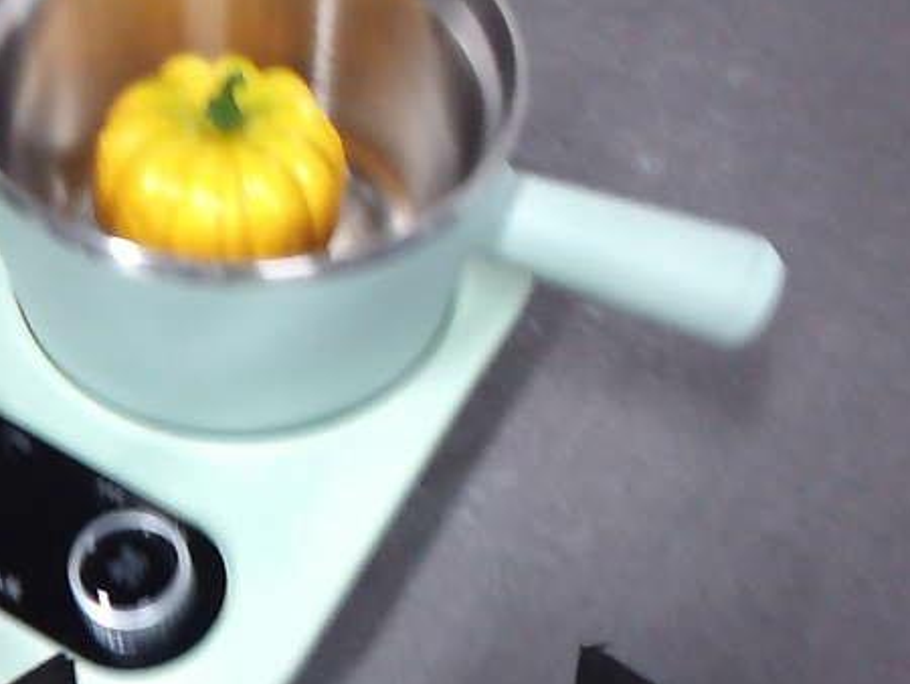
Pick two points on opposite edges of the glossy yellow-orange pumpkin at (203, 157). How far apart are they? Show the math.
Physical size ≈ 7.9 cm
Edge pixels: (94, 157), (346, 157)
Apparent size = 346 − 94 = 252 px
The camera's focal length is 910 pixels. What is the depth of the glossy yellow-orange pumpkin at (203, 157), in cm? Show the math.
Distance = focal length × physical size ÷ apparent size = 910 × 7.9 ÷ 252 = 28.5 cm
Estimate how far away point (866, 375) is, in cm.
38.7
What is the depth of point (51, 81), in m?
0.28
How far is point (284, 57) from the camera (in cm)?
31.0
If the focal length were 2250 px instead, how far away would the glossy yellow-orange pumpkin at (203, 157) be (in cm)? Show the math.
Distance = focal length × physical size ÷ apparent size = 2250 × 7.9 ÷ 252 = 70.5 cm
